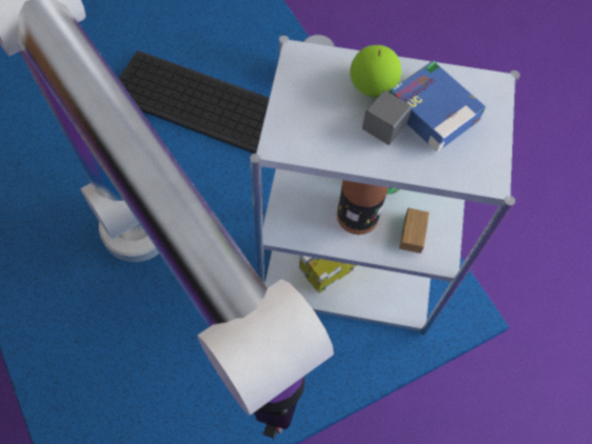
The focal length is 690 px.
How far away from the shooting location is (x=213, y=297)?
709 mm

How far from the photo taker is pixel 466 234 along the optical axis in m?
2.004

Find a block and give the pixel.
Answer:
(414,230)

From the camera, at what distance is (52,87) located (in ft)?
2.626

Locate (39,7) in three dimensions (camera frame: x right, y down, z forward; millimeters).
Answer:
(-305, -255, 808)

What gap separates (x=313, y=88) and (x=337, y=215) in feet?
0.774

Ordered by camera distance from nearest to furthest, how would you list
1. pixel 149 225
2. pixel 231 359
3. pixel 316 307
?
pixel 231 359 < pixel 149 225 < pixel 316 307

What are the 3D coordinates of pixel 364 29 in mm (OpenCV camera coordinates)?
(235, -654, 2334)

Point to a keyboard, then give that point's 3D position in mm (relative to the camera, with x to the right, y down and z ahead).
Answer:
(196, 101), at (-201, -243, 1378)

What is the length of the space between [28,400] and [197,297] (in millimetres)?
568

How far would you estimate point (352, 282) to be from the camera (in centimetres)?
121.7

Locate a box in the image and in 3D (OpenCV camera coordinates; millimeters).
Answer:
(438, 105), at (161, -132, 778)

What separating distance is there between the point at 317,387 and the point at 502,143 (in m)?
0.549

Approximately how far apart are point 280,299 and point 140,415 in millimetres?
534

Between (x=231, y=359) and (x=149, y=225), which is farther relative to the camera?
(x=149, y=225)

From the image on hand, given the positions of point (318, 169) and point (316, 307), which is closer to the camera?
point (318, 169)

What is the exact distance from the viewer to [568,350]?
1.859 meters

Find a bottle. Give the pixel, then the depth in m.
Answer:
(360, 206), 0.919 m

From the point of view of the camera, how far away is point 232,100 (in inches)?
54.39

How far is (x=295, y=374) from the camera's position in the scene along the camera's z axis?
700mm

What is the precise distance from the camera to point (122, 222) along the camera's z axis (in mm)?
1115
